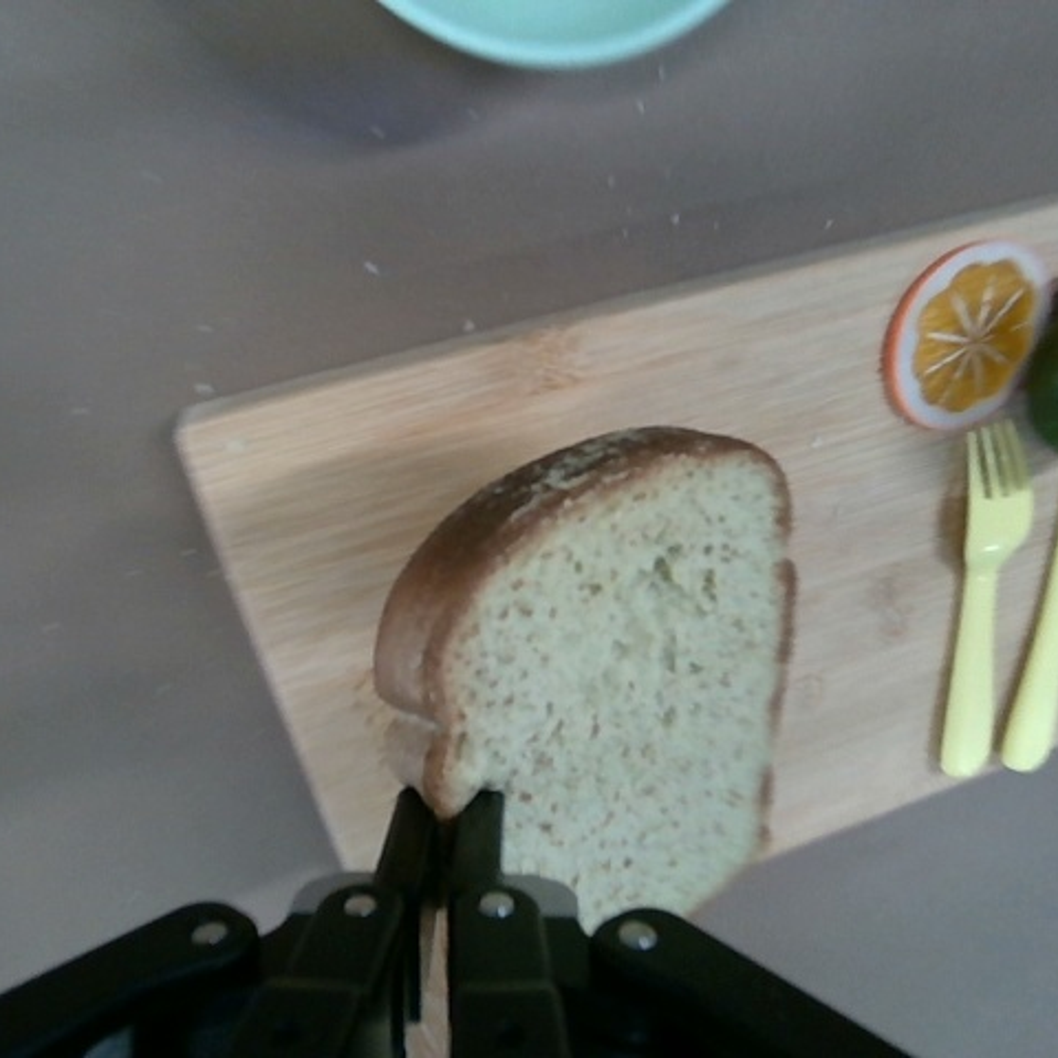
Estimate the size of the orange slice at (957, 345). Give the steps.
True span ≈ 5.7 cm
Edges: (922, 423), (1004, 243)
Span in pixels = √((1004 − 922)² + (423 − 243)²) = 198 px
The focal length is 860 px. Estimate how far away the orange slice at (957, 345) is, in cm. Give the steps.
Depth = focal length × true span ÷ span in pixels = 860 × 5.7 ÷ 198 = 24.8 cm
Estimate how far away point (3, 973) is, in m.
0.29
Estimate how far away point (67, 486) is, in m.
0.23
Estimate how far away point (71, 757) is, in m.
0.26
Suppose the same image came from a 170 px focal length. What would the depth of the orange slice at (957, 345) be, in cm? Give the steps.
Depth = focal length × true span ÷ span in pixels = 170 × 5.7 ÷ 198 = 4.9 cm
